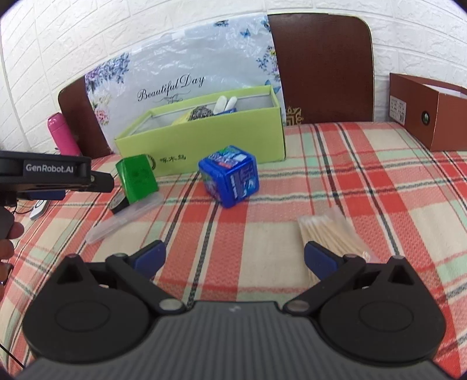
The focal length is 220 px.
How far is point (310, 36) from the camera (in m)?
0.33
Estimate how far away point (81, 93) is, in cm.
45.7
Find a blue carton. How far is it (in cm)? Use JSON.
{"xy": [229, 172], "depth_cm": 24.7}
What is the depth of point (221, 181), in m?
0.25
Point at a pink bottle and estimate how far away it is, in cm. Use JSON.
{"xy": [60, 132], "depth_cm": 47.2}
